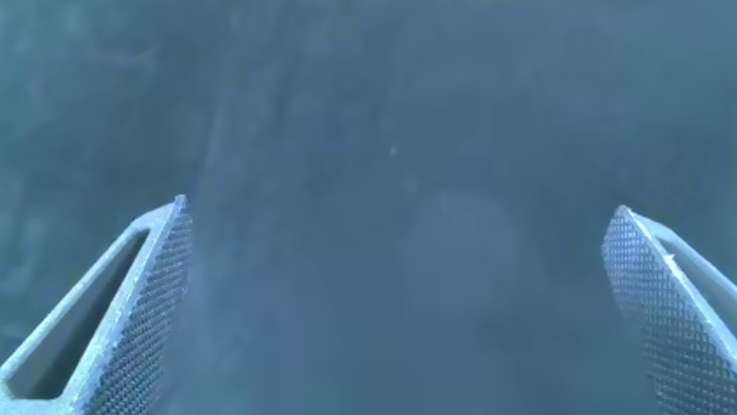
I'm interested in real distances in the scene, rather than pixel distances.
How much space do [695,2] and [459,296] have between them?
25.0 centimetres

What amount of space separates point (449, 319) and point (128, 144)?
226 millimetres

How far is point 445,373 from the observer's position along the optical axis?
0.342 metres

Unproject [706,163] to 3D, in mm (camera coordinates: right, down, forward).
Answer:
(215, -27, 368)

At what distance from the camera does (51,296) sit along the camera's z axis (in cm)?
33.8

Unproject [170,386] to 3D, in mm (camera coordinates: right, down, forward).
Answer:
(-120, 108, 335)

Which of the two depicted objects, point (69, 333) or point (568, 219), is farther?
point (568, 219)

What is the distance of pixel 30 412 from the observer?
0.077m

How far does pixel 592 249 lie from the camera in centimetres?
35.6

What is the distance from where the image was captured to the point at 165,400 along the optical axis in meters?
0.334

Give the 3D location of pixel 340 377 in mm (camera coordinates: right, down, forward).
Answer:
(-17, 104, 340)

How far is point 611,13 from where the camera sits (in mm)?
382

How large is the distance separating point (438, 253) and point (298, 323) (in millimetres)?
96

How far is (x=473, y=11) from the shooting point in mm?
378

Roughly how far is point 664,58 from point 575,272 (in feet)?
0.500

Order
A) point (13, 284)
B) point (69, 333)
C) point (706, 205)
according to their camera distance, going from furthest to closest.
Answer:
1. point (706, 205)
2. point (13, 284)
3. point (69, 333)

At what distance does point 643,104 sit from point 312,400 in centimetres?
28.1

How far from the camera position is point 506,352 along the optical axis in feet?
1.132

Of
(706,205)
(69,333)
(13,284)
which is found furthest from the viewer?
(706,205)

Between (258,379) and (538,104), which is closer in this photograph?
(258,379)

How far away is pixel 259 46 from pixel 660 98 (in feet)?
0.851

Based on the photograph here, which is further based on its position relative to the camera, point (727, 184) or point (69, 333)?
point (727, 184)

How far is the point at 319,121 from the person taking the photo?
0.360 m
